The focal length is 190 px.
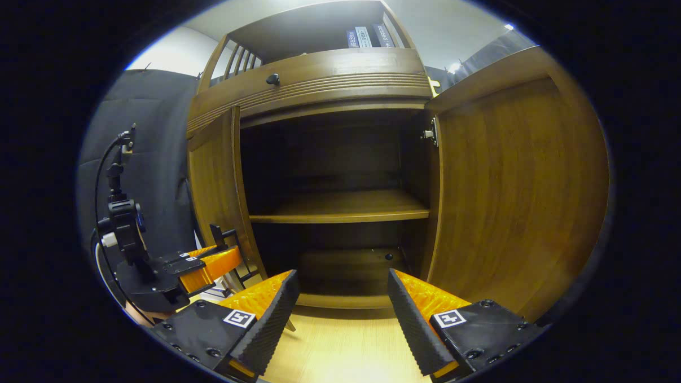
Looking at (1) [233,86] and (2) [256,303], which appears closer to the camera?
(2) [256,303]

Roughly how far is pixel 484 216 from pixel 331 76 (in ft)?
1.098

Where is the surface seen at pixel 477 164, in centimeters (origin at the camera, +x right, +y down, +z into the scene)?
(15.4, -3.6, 15.9)

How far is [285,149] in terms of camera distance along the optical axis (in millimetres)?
675

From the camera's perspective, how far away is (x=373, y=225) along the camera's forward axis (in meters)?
0.692

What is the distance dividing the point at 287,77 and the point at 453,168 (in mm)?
338

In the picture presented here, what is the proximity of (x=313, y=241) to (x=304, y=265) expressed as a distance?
0.154 meters

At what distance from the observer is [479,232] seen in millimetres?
158

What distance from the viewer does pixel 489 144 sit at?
0.130m

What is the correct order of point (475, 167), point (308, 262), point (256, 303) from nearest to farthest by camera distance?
point (256, 303), point (475, 167), point (308, 262)

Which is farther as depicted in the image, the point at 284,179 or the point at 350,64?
the point at 284,179

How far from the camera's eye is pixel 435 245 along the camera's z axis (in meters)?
0.275

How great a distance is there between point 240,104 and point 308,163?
413 millimetres

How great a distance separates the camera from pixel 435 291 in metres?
0.092

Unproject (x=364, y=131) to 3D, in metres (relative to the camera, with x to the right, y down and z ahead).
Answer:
(0.086, -0.251, 0.630)

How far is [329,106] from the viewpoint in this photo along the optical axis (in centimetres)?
28.3

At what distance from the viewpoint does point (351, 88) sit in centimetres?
26.3

